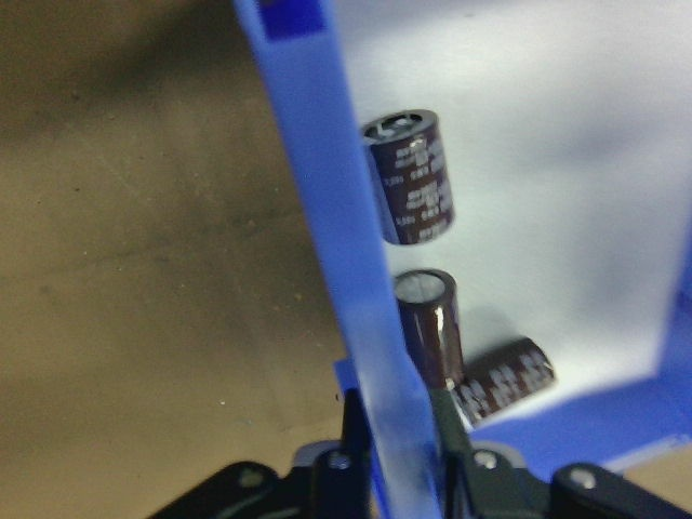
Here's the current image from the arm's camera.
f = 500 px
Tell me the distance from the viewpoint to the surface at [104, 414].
Approximately 28.7 cm.

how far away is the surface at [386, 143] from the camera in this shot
It's about 19.4 cm away.

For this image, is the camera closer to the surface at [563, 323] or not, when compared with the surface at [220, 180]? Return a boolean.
false

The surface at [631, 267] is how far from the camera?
It's about 28.8 cm away.

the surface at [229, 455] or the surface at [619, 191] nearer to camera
The nearer one is the surface at [619, 191].

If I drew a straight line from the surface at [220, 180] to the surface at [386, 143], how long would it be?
Looks like 8.3 cm.

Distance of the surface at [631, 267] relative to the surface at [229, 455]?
approx 26.9 cm

